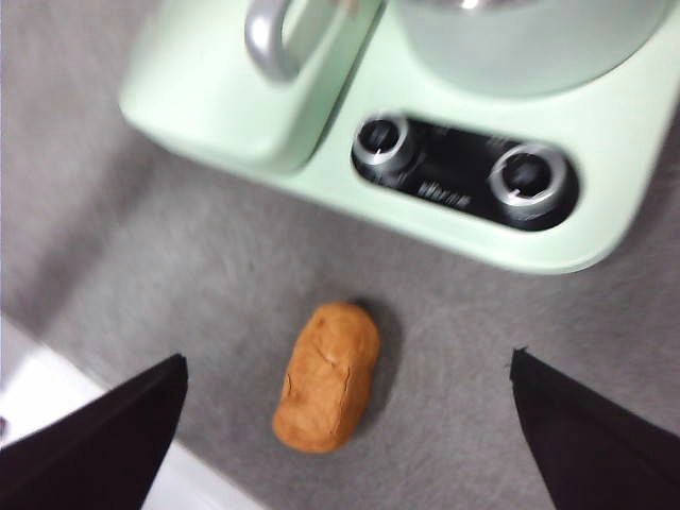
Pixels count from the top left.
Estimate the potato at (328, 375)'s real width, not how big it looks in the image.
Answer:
5.6cm
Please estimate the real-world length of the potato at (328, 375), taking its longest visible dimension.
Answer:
9.2cm
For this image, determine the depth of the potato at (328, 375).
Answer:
28.3cm
